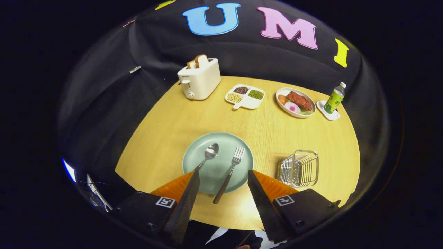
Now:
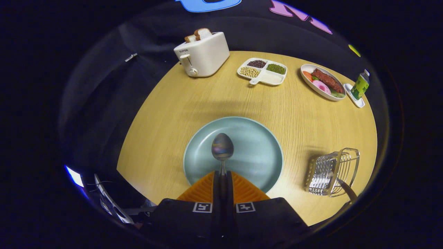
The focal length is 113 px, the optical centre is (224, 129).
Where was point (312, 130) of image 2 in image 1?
[279, 142]
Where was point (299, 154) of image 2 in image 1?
[268, 159]
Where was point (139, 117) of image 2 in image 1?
[141, 128]
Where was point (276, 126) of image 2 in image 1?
[250, 139]
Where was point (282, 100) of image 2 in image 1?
[257, 120]
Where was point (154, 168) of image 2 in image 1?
[154, 170]
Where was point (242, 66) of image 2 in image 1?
[229, 92]
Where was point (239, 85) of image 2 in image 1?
[225, 109]
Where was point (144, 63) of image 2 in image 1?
[146, 77]
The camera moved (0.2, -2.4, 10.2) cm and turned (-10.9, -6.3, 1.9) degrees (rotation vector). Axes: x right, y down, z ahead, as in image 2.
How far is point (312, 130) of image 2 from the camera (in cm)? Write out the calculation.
Same point in image 1: (279, 142)
Lens distortion: too large to triangulate
Depth by eye ~ 22.1 cm
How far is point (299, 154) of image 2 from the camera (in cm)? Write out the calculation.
Same point in image 1: (268, 159)
Lens distortion: too large to triangulate
Depth by eye ~ 20.7 cm
